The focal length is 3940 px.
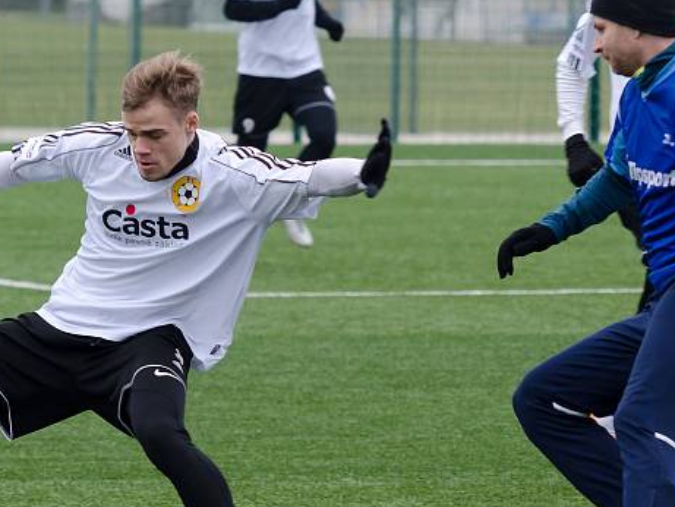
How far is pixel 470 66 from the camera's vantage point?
41918mm

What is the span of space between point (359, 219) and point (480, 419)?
1342 centimetres

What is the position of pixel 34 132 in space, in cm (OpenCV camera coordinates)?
(-315, -126, 4104)

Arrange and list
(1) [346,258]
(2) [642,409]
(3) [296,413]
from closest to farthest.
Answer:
(2) [642,409], (3) [296,413], (1) [346,258]

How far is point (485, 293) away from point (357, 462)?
817 centimetres

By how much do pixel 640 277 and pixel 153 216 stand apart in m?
12.7

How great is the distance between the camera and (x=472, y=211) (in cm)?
2997

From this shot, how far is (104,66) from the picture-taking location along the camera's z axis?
146ft

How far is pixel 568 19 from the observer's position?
1637 inches

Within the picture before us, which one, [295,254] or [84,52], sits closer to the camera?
[295,254]

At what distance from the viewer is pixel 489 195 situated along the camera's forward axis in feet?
105

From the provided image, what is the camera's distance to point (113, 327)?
11.2 m

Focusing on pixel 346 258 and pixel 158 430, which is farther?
pixel 346 258

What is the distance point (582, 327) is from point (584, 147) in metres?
4.15

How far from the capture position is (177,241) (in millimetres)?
11220

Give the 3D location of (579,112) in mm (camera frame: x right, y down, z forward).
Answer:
(1077, -630, 17568)

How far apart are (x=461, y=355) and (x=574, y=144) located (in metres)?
2.74

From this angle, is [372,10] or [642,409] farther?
[372,10]

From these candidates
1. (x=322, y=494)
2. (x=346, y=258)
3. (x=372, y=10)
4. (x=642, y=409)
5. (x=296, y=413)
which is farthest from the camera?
(x=372, y=10)

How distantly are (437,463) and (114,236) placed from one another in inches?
133

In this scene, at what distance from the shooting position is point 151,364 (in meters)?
10.9

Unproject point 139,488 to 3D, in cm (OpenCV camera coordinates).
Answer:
(-69, 82, 1370)

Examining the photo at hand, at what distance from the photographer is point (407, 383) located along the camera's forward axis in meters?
17.4
